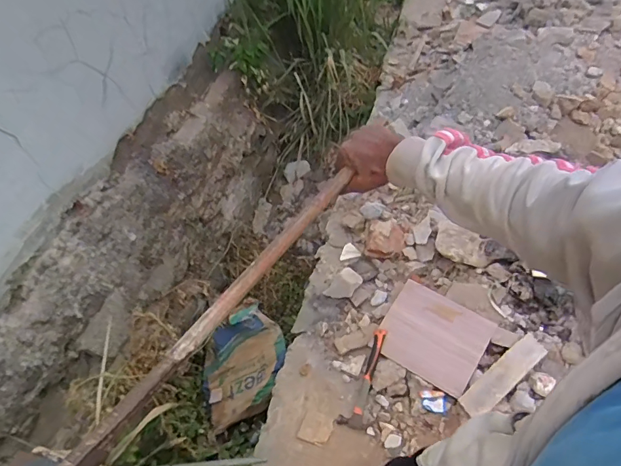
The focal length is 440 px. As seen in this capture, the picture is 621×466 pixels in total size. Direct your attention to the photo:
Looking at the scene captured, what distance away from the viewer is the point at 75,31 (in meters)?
1.507

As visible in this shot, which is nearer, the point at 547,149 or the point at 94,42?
the point at 94,42

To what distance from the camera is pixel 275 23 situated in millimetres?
2311

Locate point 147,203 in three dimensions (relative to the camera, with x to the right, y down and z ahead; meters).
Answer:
(-0.624, -0.111, 1.798)

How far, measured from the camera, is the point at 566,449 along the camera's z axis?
0.767 feet

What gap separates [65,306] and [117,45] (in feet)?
3.023

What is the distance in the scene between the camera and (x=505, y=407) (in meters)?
1.269

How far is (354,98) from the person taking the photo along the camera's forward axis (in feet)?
8.920

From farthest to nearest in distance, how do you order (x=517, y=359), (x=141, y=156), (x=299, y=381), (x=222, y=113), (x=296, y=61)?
(x=296, y=61) > (x=222, y=113) > (x=141, y=156) > (x=299, y=381) > (x=517, y=359)

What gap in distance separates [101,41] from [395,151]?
1.414 m

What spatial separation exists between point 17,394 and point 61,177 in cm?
66.8

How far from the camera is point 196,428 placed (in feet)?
5.935

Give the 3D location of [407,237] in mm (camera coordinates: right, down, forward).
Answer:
(381, 21, 1695)

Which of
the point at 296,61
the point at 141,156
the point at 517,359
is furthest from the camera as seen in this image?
the point at 296,61

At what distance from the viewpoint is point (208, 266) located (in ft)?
7.006

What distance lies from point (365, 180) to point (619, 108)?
2148mm

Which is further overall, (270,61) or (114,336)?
(270,61)

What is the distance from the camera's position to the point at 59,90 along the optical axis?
1489 millimetres

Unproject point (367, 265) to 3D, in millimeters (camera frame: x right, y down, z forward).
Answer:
(230, 131, 1738)

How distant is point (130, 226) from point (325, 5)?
1699 millimetres

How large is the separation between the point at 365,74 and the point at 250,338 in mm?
1710

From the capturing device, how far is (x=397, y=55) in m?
2.610
